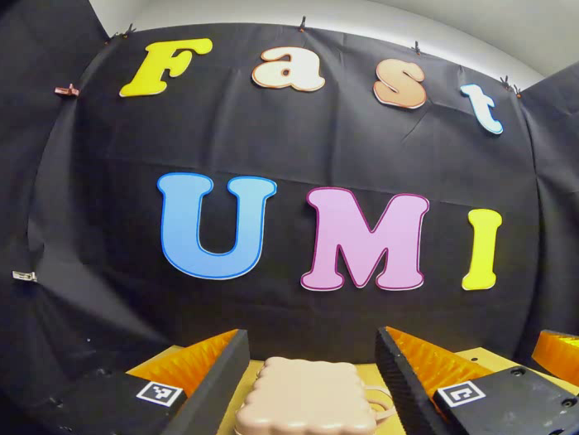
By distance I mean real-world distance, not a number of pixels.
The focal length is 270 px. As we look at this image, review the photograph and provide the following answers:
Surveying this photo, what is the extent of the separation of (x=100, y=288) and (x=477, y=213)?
1.27 meters

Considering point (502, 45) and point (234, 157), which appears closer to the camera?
point (234, 157)

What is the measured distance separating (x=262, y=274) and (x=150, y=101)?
2.434 ft

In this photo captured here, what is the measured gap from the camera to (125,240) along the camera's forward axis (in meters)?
0.70

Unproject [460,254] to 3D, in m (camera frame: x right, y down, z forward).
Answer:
(0.524, 0.137, 0.703)

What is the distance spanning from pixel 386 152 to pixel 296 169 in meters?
0.28

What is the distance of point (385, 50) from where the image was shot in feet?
2.64

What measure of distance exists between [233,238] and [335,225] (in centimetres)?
27.5

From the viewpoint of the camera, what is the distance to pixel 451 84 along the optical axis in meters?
0.78

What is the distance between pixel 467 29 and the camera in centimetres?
184.3

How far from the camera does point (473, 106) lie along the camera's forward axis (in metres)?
0.76

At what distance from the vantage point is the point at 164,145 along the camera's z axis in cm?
72.8

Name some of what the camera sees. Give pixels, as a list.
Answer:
- small pink suitcase (305, 418)

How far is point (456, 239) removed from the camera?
0.71 meters

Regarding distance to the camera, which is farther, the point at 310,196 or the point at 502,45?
the point at 502,45

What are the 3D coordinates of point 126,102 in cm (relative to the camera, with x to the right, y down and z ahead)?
(-59.9, -45.4, 74.5)

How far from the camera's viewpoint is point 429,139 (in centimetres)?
74.1
